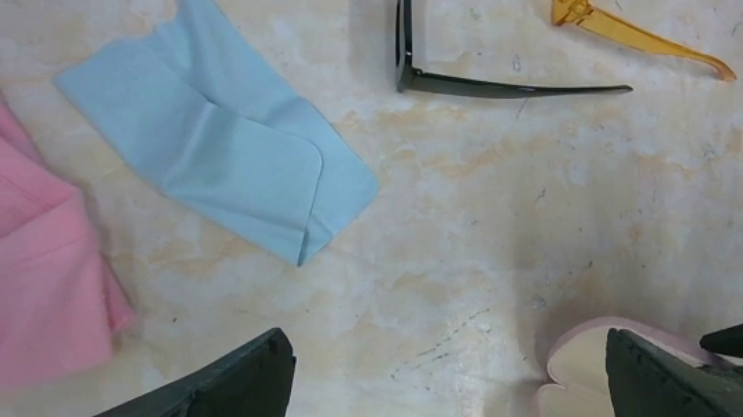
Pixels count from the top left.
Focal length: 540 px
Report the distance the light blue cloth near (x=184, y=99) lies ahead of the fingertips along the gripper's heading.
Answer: 15.2 cm
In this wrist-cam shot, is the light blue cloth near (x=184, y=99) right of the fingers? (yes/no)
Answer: no
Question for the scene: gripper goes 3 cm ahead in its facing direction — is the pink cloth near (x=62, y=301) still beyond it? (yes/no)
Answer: yes
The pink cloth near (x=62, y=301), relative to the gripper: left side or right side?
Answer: left
